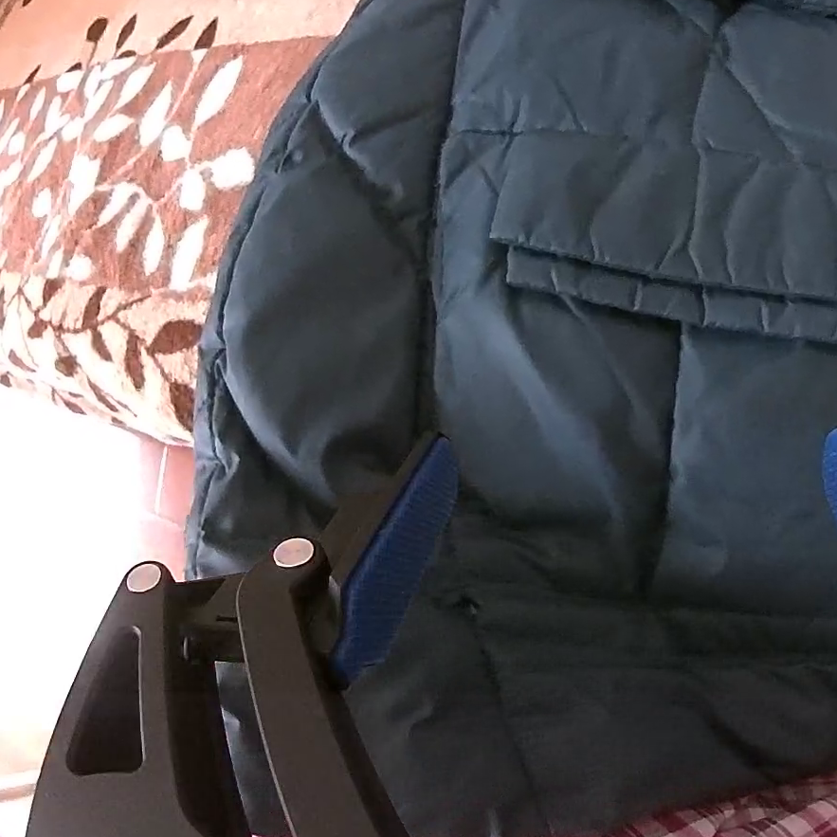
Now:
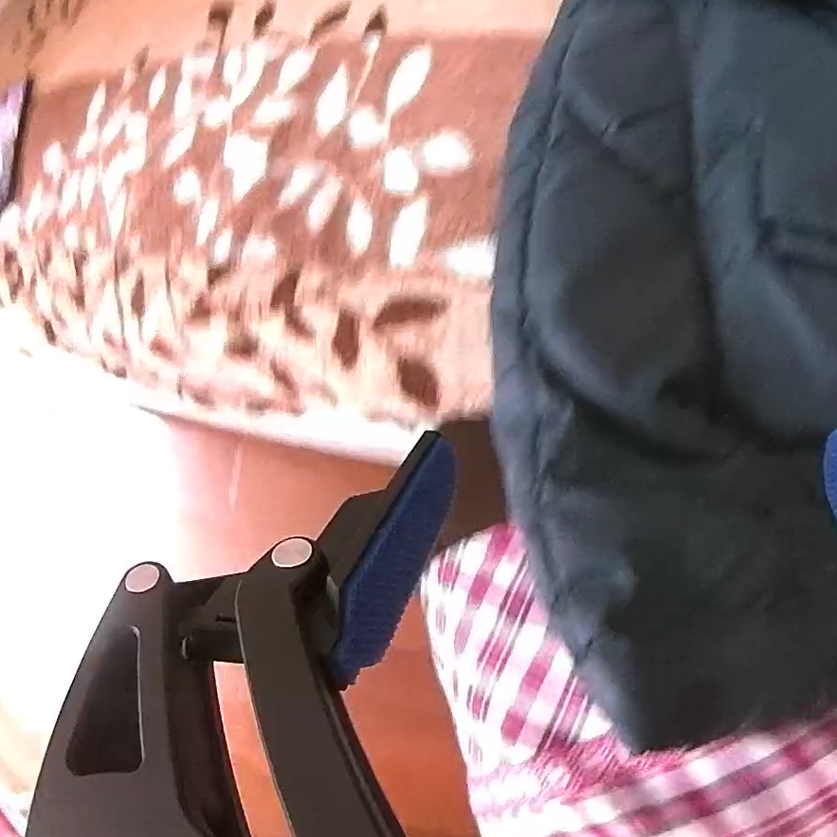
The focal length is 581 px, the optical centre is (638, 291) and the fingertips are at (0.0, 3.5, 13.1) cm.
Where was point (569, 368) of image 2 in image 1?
[245, 414]
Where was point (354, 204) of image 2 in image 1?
[154, 222]
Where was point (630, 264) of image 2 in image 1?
[327, 298]
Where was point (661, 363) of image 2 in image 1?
[334, 419]
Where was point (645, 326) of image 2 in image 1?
[326, 374]
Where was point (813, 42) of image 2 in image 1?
[628, 19]
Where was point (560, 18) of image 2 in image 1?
[354, 14]
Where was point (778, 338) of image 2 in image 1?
[499, 392]
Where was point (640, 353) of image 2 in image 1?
[310, 406]
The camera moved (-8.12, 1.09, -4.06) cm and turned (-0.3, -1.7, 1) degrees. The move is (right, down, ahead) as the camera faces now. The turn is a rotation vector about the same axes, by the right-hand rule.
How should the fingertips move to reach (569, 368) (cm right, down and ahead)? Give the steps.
In image 1: (245, 414)
Lens distortion: too large to triangulate
Estimated depth ≈ 17.1 cm
Right of the camera = (x − centre x) × depth / focal length = (569 − 638) × 17.1 / 581 = -2.0 cm
Down from the camera = (y − centre y) × depth / focal length = (368 − 291) × 17.1 / 581 = 2.3 cm
From the fingertips = (right, down, depth) − fingertips = (-2.0, 2.3, 17.1) − (0.0, 3.5, 13.1) = (-2.0, -1.2, 4.0) cm
Would closing now pinch that exact spot? no
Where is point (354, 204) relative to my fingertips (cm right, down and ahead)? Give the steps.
In image 1: (154, 222)
Lens distortion: too large to triangulate
Estimated depth ≈ 23.2 cm
Right of the camera ≈ -12.5 cm
Down from the camera ≈ -3.9 cm
From the fingertips = (right, down, depth) − fingertips = (-12.5, -3.9, 23.2) − (0.0, 3.5, 13.1) = (-12.5, -7.4, 10.1) cm
Would closing now pinch that exact spot? no
